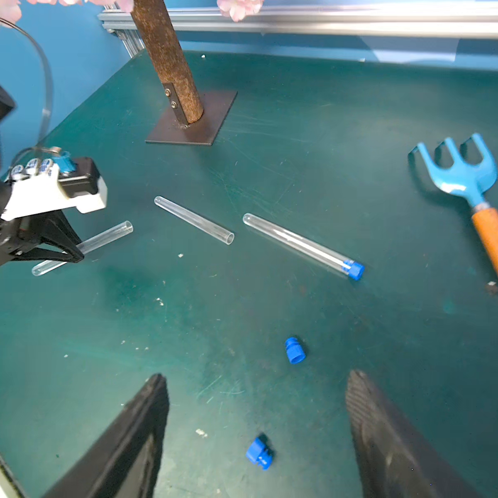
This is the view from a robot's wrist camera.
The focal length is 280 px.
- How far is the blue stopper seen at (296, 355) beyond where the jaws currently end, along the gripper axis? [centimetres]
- About 13.1 centimetres
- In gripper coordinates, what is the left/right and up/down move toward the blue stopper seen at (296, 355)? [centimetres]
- 4.2 centimetres to the right / 13.3 centimetres down
